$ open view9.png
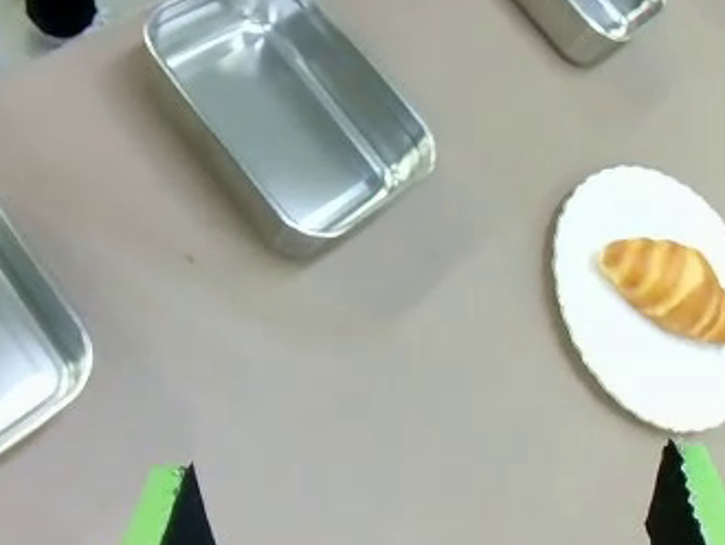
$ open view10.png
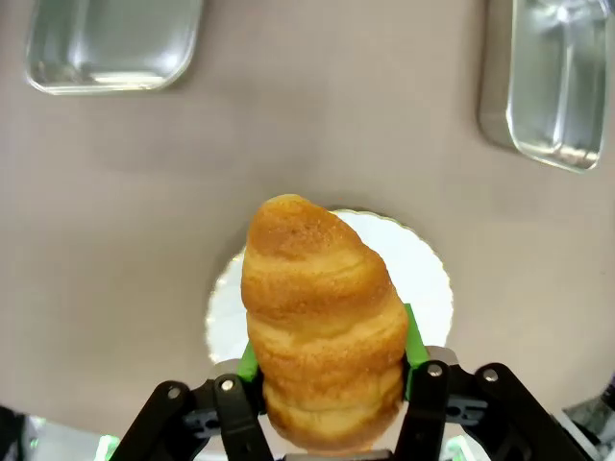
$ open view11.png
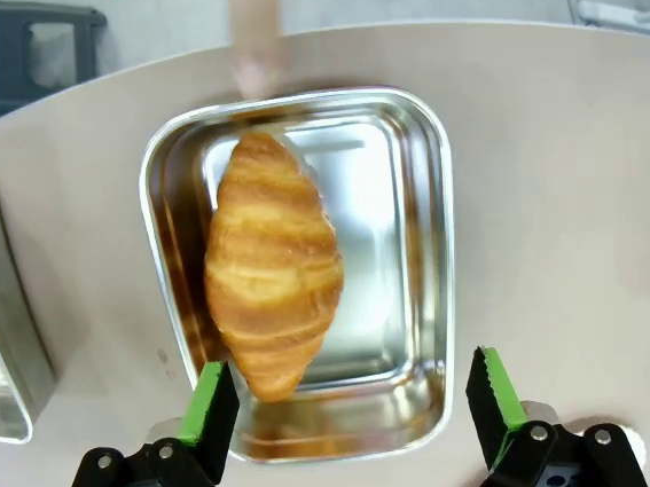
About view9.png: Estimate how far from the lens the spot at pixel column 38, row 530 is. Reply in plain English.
The spot at pixel column 38, row 530 is at a depth of 0.391 m.
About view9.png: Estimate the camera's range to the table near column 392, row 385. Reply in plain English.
From where the picture was taken, the table near column 392, row 385 is about 0.501 m away.
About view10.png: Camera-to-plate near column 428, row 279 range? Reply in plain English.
In camera coordinates, the plate near column 428, row 279 has a depth of 0.294 m.
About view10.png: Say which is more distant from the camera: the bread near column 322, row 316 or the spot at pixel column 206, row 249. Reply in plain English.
Of the bread near column 322, row 316 and the spot at pixel column 206, row 249, the one farther from the camera is the spot at pixel column 206, row 249.
